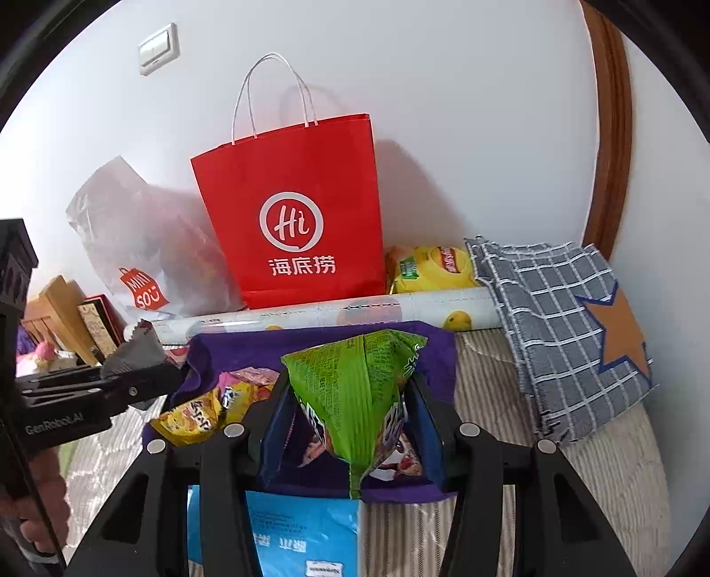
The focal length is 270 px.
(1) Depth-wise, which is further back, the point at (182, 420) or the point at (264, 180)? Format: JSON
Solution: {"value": "point at (264, 180)"}
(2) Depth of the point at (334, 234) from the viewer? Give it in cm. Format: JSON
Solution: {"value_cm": 32.8}
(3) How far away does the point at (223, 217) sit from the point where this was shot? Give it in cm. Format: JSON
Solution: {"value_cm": 31.9}
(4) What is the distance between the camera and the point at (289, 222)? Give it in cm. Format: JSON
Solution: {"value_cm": 32.3}
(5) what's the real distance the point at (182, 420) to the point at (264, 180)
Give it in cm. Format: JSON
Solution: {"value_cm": 28.1}
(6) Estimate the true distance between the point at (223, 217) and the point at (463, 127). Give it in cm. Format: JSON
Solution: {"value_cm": 37.5}
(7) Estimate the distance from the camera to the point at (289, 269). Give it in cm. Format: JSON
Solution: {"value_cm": 37.1}
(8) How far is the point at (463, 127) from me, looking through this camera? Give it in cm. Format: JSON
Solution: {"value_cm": 32.6}
